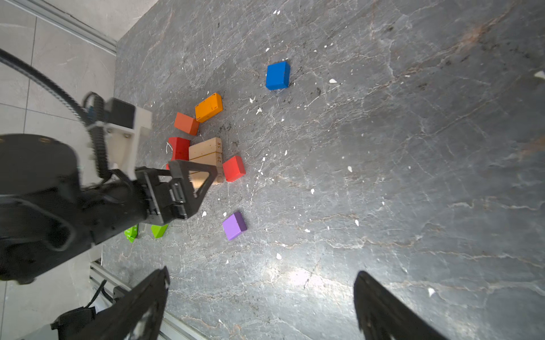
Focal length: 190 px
<question>In image coordinates, must the blue cube at (277, 70) move up or down to reach the purple cube at (233, 224)? Answer in JSON.</question>
<answer>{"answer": "down"}</answer>
<question>Which way across the photo must the red-orange block at (186, 123) be dragged so that it reaches the blue cube at (277, 70)? Answer right or left. Answer in JSON.</question>
<answer>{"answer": "right"}</answer>
<question>If we want the gripper farther from the purple cube at (233, 224), do we nudge it right or left? Answer in JSON.</question>
<answer>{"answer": "right"}</answer>
